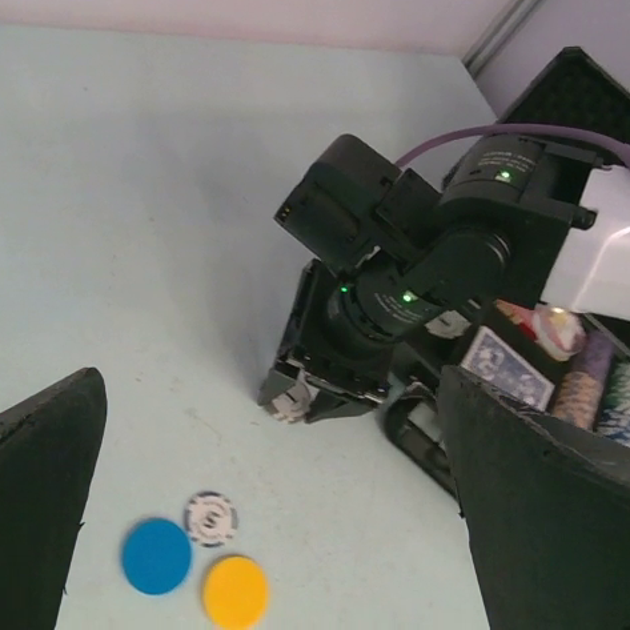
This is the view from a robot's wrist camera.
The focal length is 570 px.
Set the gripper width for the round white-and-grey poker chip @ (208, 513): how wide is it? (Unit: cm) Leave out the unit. 4.2
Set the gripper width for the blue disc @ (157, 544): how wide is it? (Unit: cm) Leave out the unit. 5.0
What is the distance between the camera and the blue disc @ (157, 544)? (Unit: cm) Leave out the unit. 40.9
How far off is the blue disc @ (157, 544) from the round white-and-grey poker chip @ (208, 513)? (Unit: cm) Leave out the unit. 4.4
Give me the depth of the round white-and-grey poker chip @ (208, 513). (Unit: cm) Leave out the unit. 43.4
